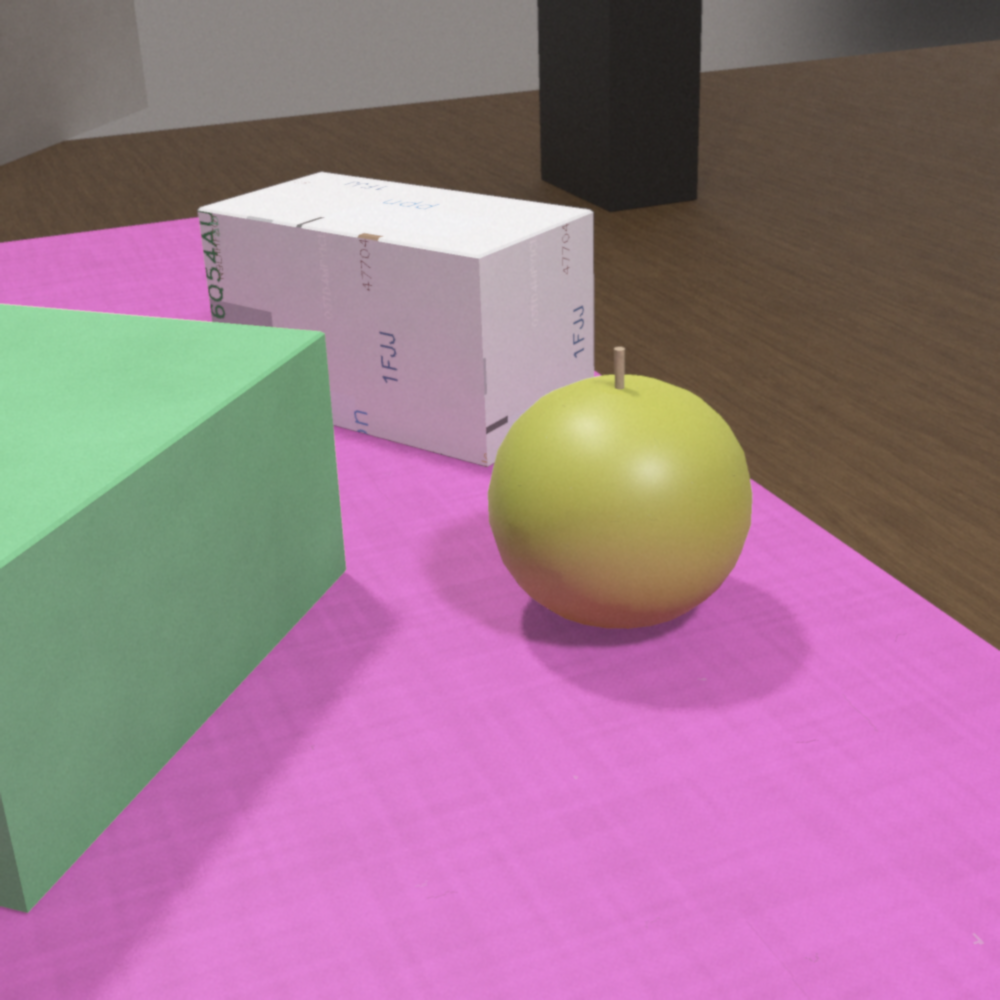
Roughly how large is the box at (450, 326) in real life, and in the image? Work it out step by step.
Physical size ≈ 14.0 cm
Edges: (208, 292), (593, 346)
Size in pixels = √((593 − 208)² + (346 − 292)²) = 389 px
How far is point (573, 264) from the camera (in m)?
0.47
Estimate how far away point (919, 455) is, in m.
2.14
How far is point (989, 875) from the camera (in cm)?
27.8
